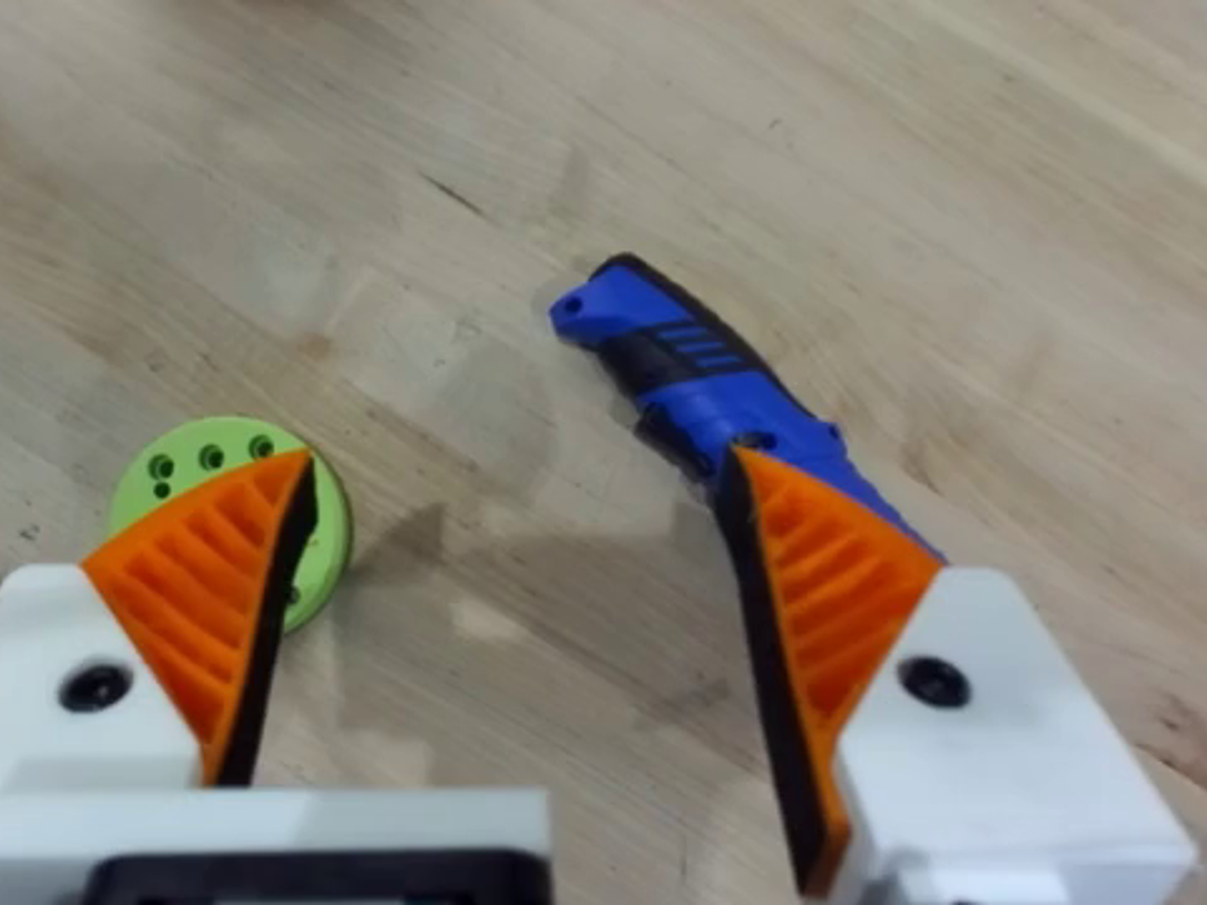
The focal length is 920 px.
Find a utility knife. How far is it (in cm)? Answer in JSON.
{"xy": [712, 398], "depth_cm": 33.1}
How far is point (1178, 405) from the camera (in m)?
0.373
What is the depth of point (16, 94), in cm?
37.8
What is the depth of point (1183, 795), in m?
0.352
